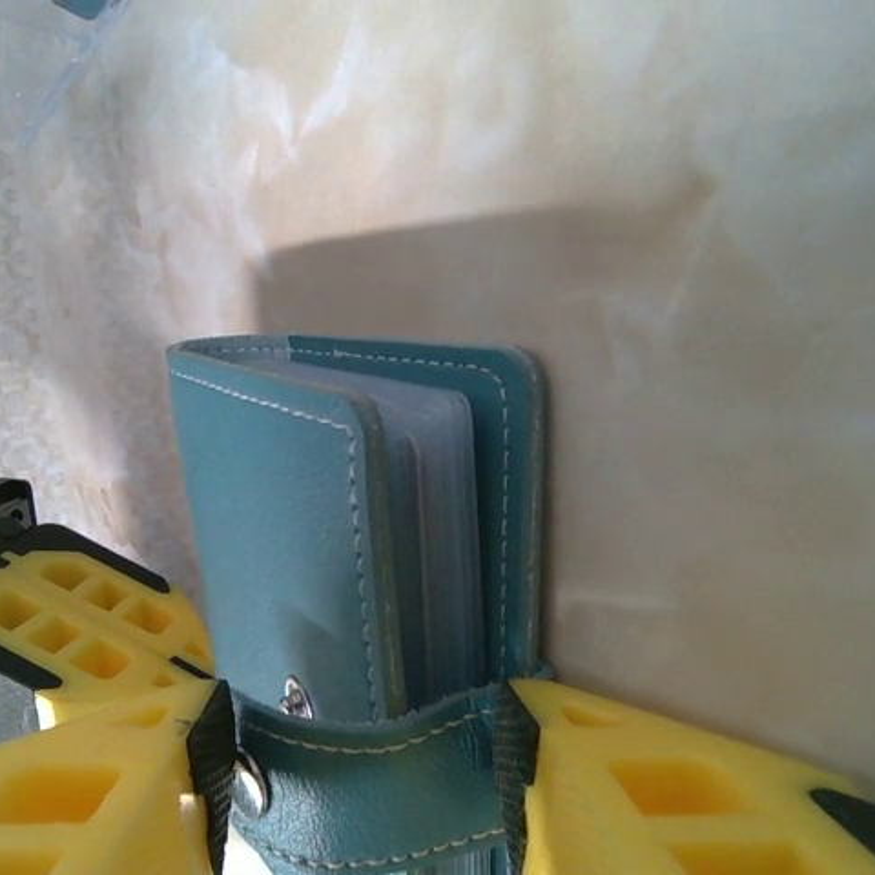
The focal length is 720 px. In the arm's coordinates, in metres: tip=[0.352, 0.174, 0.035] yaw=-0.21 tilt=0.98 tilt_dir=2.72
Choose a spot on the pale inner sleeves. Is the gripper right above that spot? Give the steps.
Pale inner sleeves: pixel (427, 529)
Going straight down, the gripper lands at: (366, 716)
Offset right in the picture: about 0.003 m
Offset up in the picture: about 0.025 m
Picture right, in the arm's axes = (cos(yaw), sin(yaw)) = (cos(-0.21), sin(-0.21)) = (0.978, -0.208)
Picture up, in the arm's axes = (-sin(yaw), cos(yaw)) = (0.208, 0.978)
Move = offset right * picture right + offset up * picture up = 0.003 * (0.978, -0.208) + 0.025 * (0.208, 0.978) = (0.008, 0.024) m
New position = tip + move = (0.352, 0.174) + (0.008, 0.024) = (0.360, 0.198) m
Length of the move = sqrt(0.008^2 + 0.024^2) = 0.025 m
Lined up (within 0.02 m)? 0.025 >= 0.02, so no
